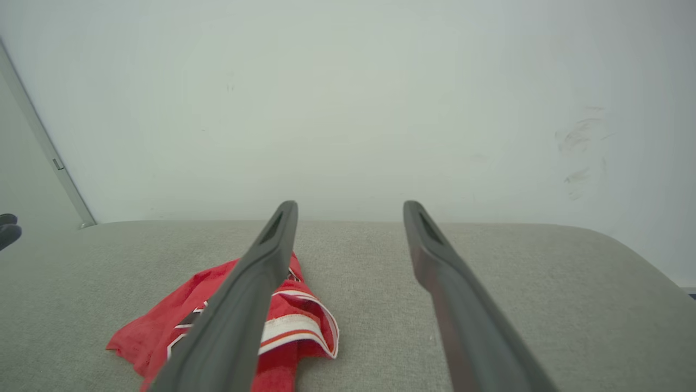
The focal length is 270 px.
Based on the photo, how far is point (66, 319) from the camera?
319 millimetres

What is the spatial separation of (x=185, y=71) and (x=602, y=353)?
83.7 centimetres

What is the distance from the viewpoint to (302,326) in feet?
0.71

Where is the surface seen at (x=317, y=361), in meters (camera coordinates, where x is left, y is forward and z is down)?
(0.027, 0.249, 0.160)

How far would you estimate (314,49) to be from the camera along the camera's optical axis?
542mm

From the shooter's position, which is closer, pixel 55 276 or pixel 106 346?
pixel 106 346

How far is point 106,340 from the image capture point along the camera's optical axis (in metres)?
0.29

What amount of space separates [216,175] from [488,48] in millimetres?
689

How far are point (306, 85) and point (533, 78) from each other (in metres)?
0.45

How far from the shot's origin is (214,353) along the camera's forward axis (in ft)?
0.18

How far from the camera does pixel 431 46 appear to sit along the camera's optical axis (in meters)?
0.50

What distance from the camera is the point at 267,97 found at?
599 millimetres

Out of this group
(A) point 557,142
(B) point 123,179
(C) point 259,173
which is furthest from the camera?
(B) point 123,179

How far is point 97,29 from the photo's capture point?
59.7 centimetres

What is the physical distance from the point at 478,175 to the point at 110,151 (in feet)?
3.24

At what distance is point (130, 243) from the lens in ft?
1.60

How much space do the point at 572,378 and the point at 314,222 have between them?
0.41m

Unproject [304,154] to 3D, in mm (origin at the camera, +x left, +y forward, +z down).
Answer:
(101, 641, -92)

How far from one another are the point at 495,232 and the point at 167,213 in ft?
2.87

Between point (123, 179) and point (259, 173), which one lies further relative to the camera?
point (123, 179)

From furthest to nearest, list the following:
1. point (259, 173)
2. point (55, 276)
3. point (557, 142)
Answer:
point (259, 173)
point (557, 142)
point (55, 276)

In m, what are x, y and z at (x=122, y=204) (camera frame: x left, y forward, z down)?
(0.712, 0.825, 0.040)
